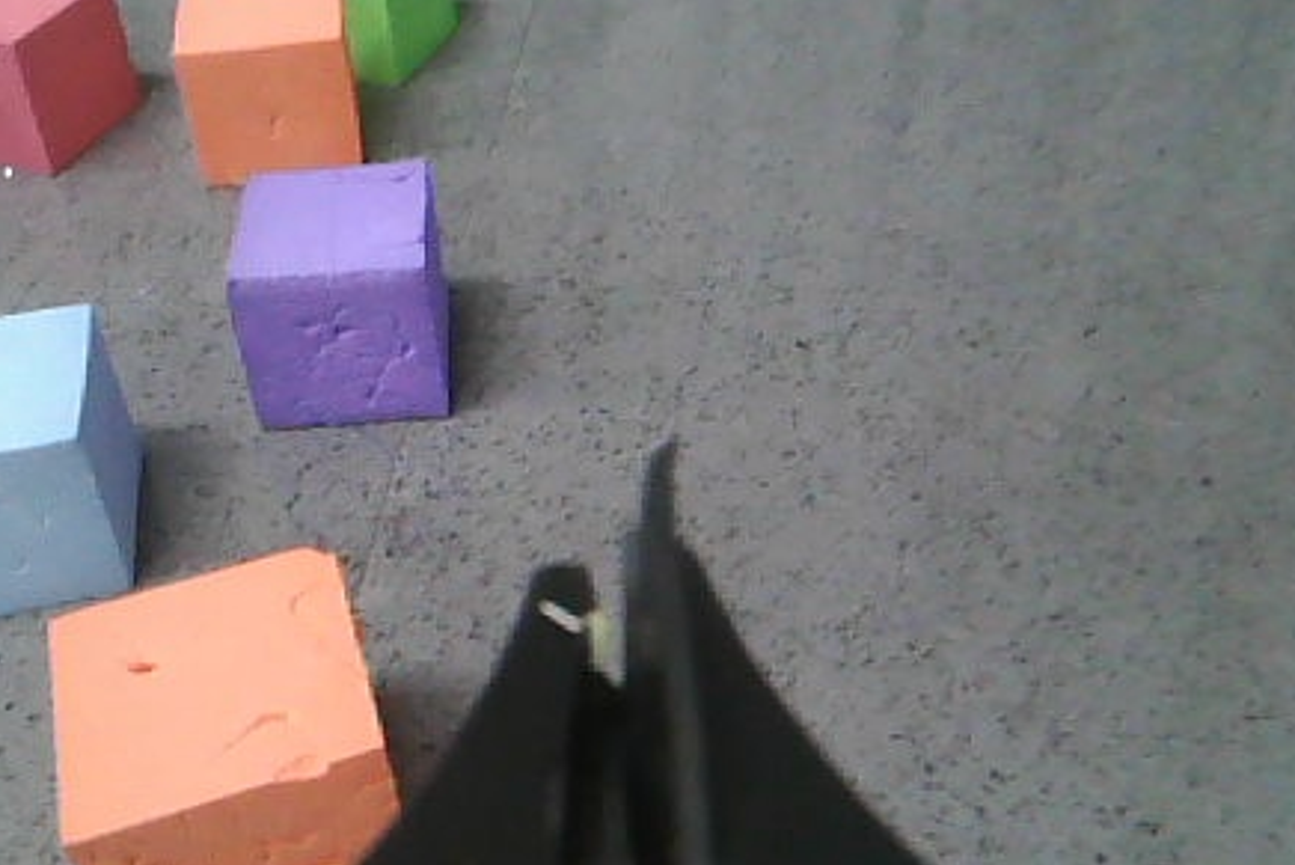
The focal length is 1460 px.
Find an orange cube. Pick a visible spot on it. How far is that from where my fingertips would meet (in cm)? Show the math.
Where the fingertips would meet: at (631, 673), depth ≈ 11.7 cm
Orange cube: at (224, 768), depth ≈ 29.0 cm
Forward = object depth - fingertip depth = 29.0 - 11.7 = 17.3 cm
Right of the fingertips ≈ -7.6 cm
Down from the fingertips ≈ 6.6 cm
Total distance = sqrt(forward^2 + right^2 + down^2) = sqrt(17.3^2 + (-7.6)^2 + 6.6^2) = 20.0 cm
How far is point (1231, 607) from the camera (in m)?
0.386
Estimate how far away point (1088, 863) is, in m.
0.330
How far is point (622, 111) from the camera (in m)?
0.607
